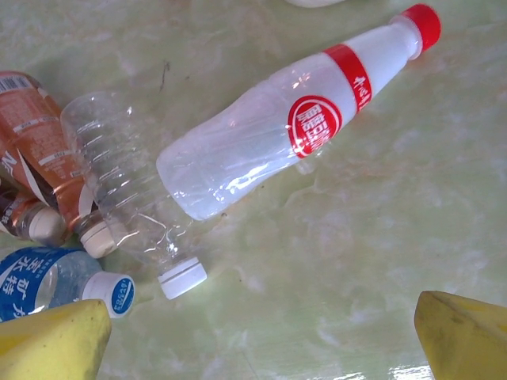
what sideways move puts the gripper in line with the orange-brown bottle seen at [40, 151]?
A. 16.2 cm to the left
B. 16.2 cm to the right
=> A. 16.2 cm to the left
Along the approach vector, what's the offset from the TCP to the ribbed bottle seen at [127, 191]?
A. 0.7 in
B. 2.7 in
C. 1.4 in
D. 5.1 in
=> D. 5.1 in
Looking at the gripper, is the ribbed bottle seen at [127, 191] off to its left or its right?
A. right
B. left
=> B. left
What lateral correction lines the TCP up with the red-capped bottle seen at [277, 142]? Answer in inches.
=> 0.5 in to the right
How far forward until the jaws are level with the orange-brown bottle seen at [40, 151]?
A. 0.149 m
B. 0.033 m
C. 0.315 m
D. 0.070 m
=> A. 0.149 m
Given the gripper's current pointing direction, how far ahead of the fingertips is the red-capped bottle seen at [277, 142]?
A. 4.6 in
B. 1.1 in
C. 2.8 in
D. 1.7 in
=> A. 4.6 in
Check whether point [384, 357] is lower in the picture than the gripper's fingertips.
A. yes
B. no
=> A. yes
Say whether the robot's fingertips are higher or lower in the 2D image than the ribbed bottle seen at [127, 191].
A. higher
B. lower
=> B. lower
